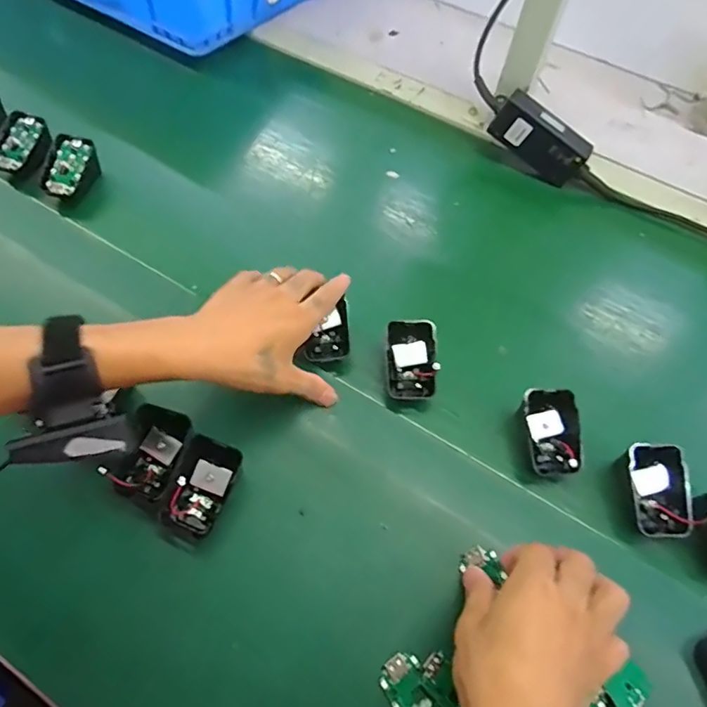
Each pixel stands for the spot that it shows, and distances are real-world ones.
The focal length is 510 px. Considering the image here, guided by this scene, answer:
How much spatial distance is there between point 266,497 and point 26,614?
183mm

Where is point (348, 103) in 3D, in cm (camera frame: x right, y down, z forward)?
(-0.6, -34.6, 70.9)

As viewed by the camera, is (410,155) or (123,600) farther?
(410,155)

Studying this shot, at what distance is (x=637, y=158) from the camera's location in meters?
0.66

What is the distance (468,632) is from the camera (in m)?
0.31

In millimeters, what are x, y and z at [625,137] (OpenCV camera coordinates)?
(359, -285, 676)

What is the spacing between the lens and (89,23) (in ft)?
2.63

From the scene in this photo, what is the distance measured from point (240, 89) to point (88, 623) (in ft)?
2.31

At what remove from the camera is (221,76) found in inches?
29.87

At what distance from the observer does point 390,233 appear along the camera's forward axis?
0.72 m

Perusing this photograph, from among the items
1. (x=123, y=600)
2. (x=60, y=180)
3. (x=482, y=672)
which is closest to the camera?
(x=482, y=672)

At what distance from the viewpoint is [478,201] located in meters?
0.68

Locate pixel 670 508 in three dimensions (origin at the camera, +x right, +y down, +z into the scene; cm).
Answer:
(24.8, 12.1, 40.0)

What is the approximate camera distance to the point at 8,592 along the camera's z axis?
363mm

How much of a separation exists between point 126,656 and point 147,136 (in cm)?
71.5

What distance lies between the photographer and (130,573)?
0.39 meters

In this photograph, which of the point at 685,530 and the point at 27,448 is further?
the point at 685,530

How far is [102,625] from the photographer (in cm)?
37.5

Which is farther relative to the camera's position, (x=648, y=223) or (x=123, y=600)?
(x=648, y=223)

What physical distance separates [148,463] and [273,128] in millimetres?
547

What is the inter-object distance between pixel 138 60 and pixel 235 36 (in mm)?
178

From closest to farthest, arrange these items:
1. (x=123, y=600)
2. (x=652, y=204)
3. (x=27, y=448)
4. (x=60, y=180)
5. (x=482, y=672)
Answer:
(x=482, y=672), (x=27, y=448), (x=123, y=600), (x=60, y=180), (x=652, y=204)

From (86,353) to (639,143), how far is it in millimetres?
703
